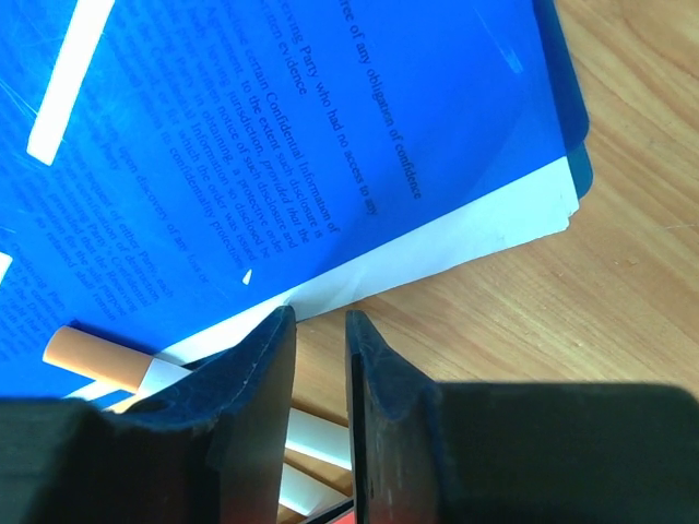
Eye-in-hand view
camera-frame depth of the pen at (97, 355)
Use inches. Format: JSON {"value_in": 5.9}
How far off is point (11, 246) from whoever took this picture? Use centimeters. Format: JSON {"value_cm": 13.9}
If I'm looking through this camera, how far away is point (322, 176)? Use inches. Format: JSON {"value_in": 5.1}
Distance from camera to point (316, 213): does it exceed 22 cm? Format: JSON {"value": false}
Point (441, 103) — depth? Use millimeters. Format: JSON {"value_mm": 121}
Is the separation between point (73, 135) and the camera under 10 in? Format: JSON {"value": true}
